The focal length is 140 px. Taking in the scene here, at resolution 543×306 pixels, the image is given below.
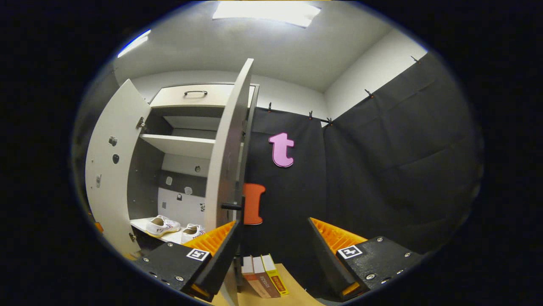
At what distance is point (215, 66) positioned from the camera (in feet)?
5.08

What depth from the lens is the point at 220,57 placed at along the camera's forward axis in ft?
4.56

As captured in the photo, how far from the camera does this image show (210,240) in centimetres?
9.1

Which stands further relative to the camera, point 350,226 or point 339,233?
point 350,226

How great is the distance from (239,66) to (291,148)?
1730mm

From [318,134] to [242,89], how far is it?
0.94m

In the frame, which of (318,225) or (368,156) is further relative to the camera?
(368,156)

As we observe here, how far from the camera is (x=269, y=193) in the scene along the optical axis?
33.13 inches

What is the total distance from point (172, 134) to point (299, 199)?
942 mm

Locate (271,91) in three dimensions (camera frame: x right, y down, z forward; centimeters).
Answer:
(-0.7, -106.5, 176.3)

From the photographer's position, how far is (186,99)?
0.45 metres

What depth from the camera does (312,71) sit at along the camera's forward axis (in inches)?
63.61

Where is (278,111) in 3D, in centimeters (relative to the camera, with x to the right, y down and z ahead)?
(4.9, -42.0, 108.7)

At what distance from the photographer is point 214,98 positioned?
18.68 inches

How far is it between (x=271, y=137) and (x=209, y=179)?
2.766 ft

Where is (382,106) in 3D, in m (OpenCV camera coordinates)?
(0.673, -0.345, 0.574)

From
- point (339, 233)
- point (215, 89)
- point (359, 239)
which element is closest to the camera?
point (359, 239)

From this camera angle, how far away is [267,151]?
937 mm

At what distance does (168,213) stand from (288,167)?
0.86 metres

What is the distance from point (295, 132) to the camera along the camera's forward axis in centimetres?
104.2

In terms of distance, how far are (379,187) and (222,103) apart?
0.86 m

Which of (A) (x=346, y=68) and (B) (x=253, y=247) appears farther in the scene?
(A) (x=346, y=68)

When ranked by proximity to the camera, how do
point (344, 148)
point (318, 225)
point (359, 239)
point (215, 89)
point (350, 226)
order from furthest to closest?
point (344, 148) → point (350, 226) → point (215, 89) → point (318, 225) → point (359, 239)
